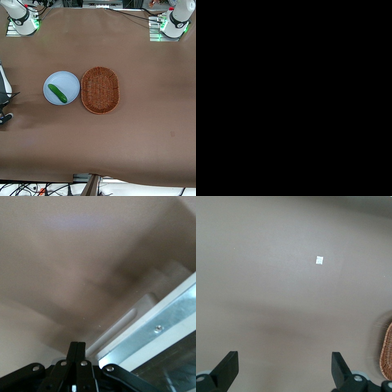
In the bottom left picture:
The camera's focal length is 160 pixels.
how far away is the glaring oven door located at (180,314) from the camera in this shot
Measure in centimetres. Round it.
12 centimetres
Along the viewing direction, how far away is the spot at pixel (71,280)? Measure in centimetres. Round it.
16 centimetres
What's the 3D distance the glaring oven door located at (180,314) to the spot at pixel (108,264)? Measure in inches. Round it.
3 inches
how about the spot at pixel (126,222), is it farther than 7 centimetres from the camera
Yes
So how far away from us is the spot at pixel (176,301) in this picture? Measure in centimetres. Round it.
11 centimetres
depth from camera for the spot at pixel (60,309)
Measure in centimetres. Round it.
18 centimetres
